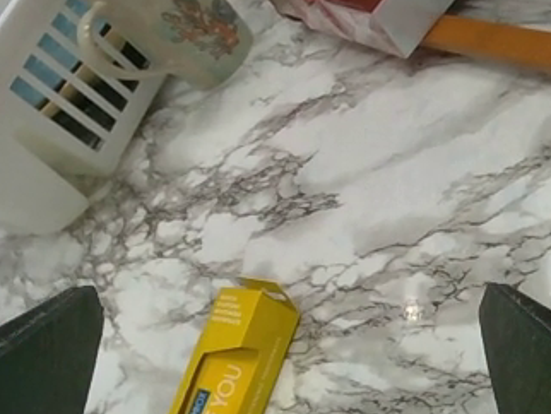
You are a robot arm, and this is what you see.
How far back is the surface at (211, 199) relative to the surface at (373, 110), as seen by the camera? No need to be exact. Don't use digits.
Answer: Seven centimetres
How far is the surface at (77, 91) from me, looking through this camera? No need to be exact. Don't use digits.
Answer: Sixty centimetres
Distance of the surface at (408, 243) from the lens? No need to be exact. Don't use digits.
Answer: Thirty-seven centimetres
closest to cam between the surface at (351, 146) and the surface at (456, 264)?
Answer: The surface at (456, 264)
